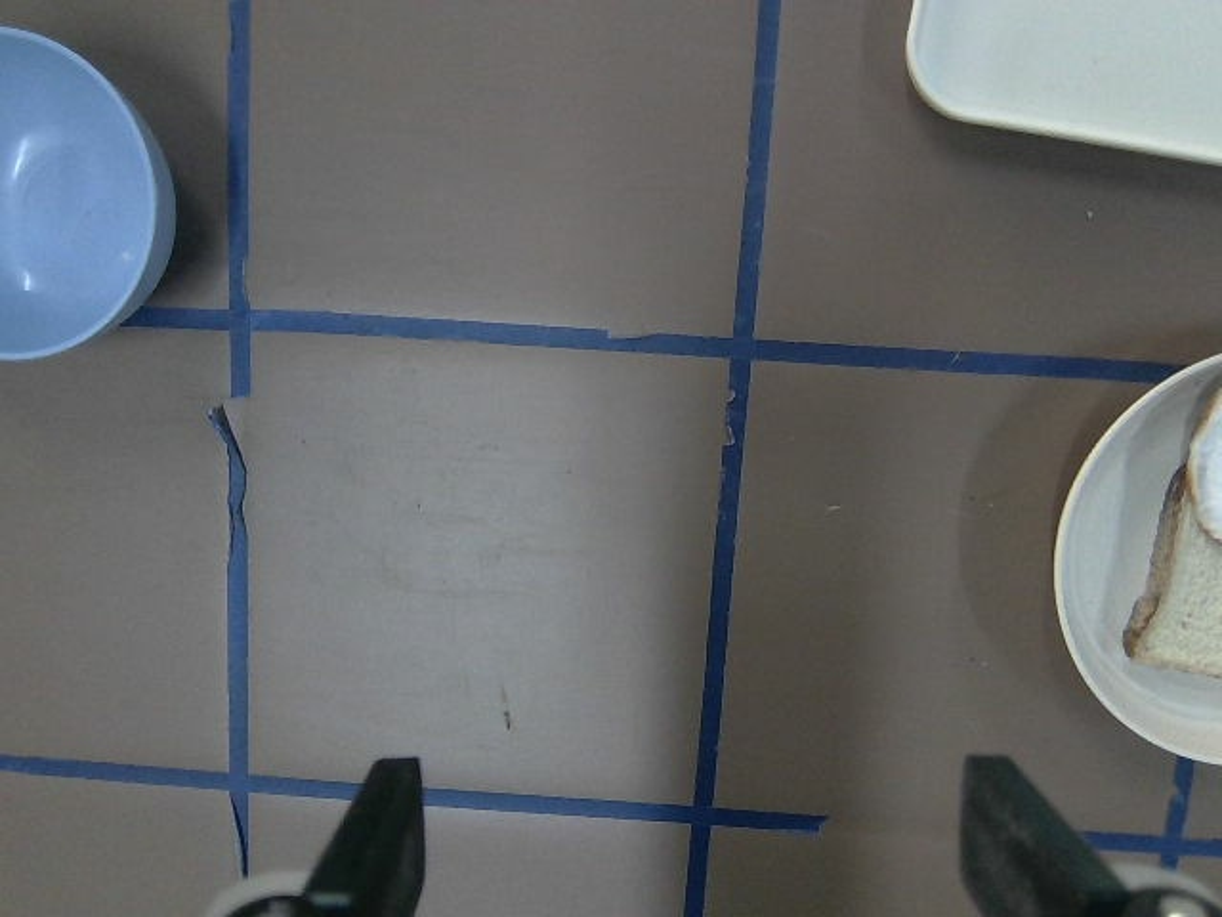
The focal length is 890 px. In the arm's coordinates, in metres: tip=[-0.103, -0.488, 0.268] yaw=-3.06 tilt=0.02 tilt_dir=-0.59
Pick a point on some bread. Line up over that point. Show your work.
Bread: at (1173, 631)
Where the gripper would land: (656, 524)
Gap right in the image ≈ 0.242 m
Gap up in the image ≈ -0.052 m
Image right, in the arm's axes = (cos(yaw), sin(yaw)) = (cos(-3.06), sin(-3.06)) = (-0.997, -0.082)
Image up, in the arm's axes = (-sin(yaw), cos(yaw)) = (0.082, -0.997)
Move = gap right × image right + gap up × image up = 0.242 × (-0.997, -0.082) + (-0.052) × (0.082, -0.997) = (-0.246, 0.032) m
New position = tip + move = (-0.103, -0.488) + (-0.246, 0.032) = (-0.349, -0.456) m
Length of the move = √((-0.246)² + 0.032²) = 0.248 m
Lined up already (within 0.02 m)? 0.248 ≥ 0.02, so no
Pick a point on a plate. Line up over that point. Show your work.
Plate: at (1110, 516)
Where the gripper would land: (656, 524)
Gap right in the image ≈ 0.215 m
Gap up in the image ≈ 0.001 m
Image right, in the arm's axes = (cos(yaw), sin(yaw)) = (cos(-3.06), sin(-3.06)) = (-0.997, -0.082)
Image up, in the arm's axes = (-sin(yaw), cos(yaw)) = (0.082, -0.997)
Move = gap right × image right + gap up × image up = 0.215 × (-0.997, -0.082) + 0.001 × (0.082, -0.997) = (-0.214, -0.019) m
New position = tip + move = (-0.103, -0.488) + (-0.214, -0.019) = (-0.317, -0.507) m
Length of the move = √((-0.214)² + (-0.019)²) = 0.215 m
Lined up already (within 0.02 m)? 0.215 ≥ 0.02, so no
